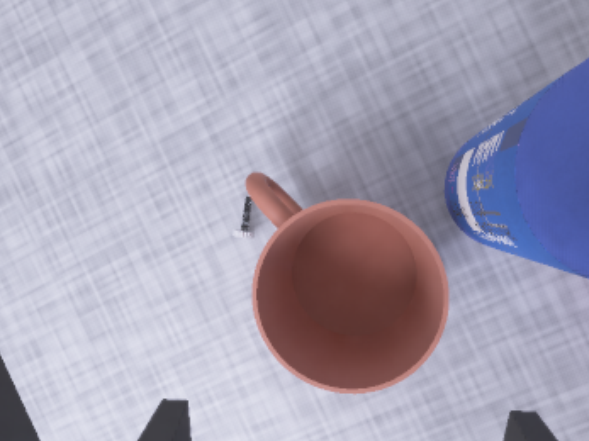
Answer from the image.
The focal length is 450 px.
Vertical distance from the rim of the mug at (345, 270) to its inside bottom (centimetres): 6.6cm
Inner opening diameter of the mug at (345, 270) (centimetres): 7.7cm
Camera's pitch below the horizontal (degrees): 81°
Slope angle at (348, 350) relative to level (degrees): 85°
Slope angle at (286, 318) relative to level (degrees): 86°
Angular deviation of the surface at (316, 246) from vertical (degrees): 90°
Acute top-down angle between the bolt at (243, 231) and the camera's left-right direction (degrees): 82°
